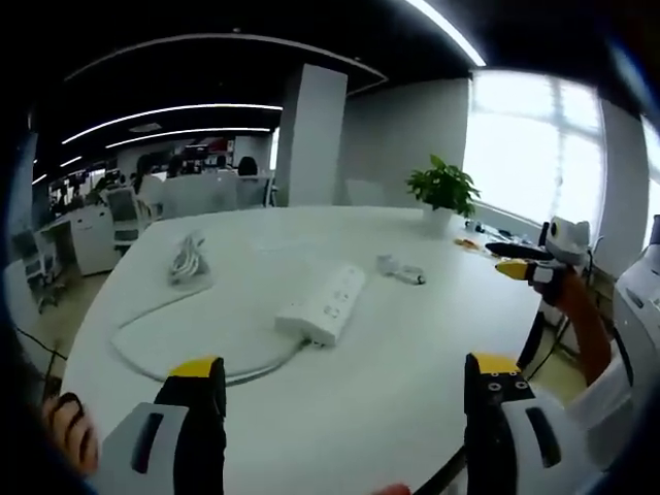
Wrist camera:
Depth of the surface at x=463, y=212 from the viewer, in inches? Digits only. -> 35.4
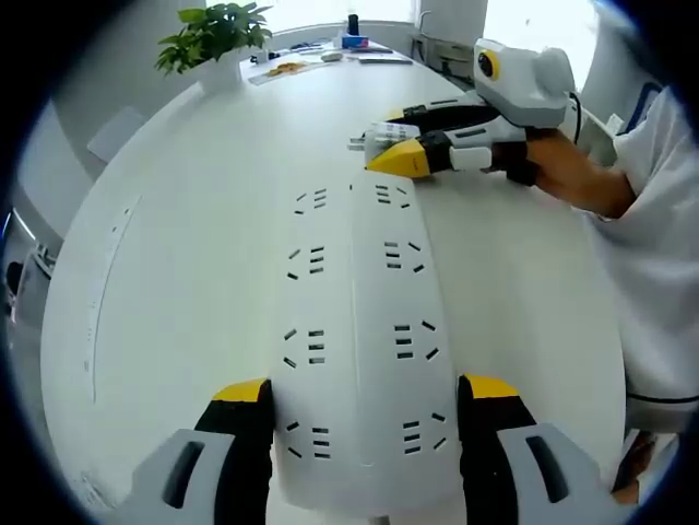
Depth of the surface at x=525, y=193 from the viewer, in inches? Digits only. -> 7.5
